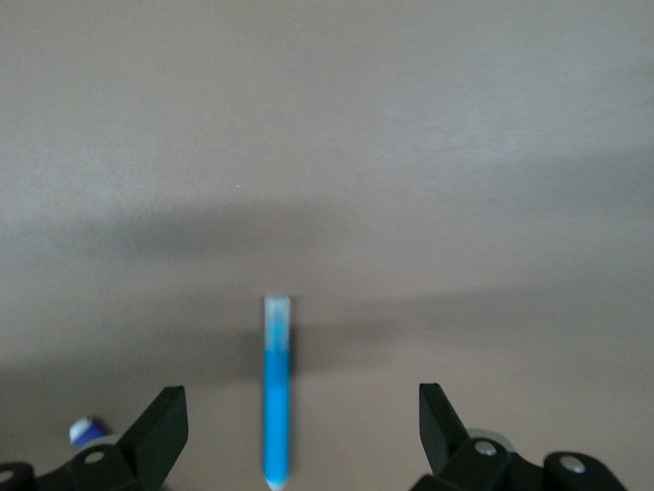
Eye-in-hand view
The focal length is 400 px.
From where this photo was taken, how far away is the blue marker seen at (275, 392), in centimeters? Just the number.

25.1

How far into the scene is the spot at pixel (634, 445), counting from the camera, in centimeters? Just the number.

27.1

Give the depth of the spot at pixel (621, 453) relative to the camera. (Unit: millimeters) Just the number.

272

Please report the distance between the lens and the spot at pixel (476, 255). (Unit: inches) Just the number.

9.8

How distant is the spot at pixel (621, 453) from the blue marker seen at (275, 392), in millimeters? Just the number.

243

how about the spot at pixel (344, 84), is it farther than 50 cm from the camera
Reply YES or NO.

NO

